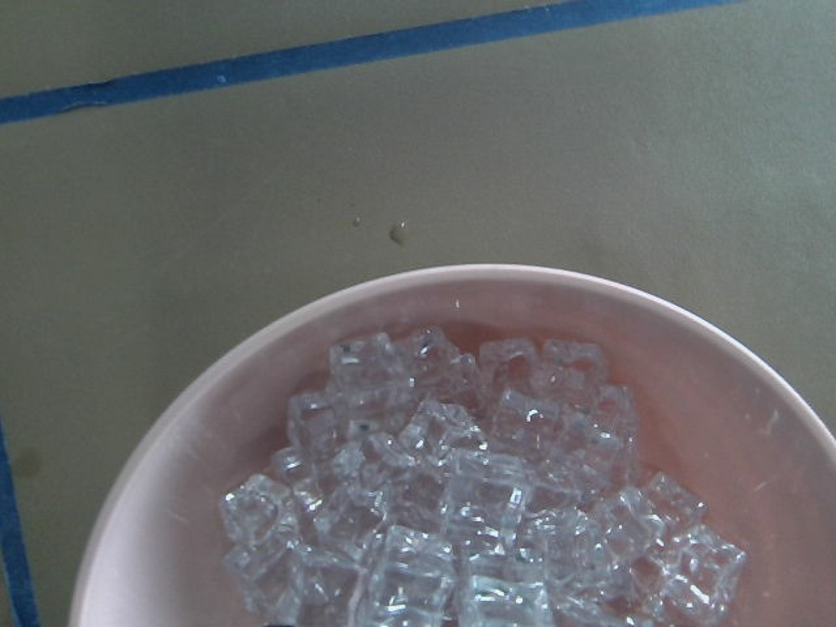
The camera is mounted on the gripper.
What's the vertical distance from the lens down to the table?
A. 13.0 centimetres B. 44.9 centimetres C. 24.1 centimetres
C.
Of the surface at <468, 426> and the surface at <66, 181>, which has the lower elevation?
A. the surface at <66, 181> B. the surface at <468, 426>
A.
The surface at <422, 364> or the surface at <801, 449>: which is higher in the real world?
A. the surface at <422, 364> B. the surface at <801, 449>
B.
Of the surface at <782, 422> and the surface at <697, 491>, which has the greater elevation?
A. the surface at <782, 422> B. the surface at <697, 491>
A.
